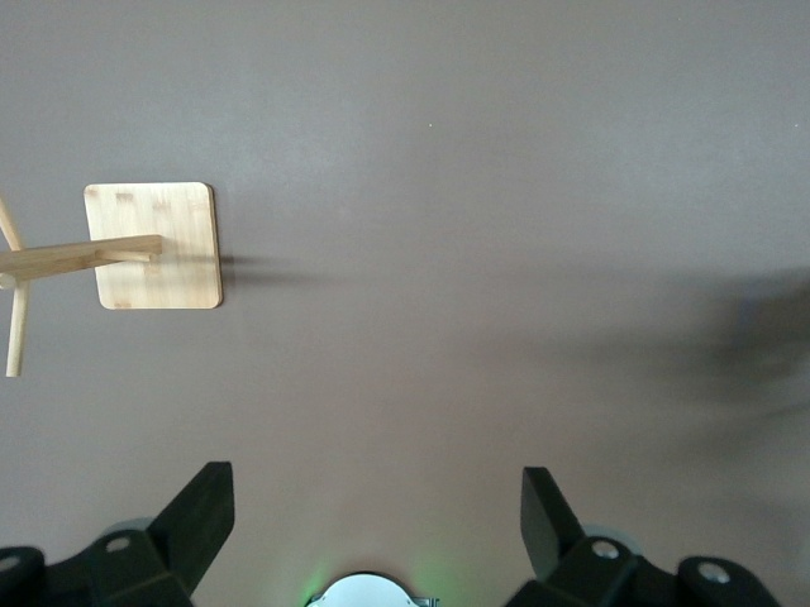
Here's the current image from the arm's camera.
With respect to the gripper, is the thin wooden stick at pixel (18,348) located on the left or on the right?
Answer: Left
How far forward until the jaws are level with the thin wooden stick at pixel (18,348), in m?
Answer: Around 0.247 m
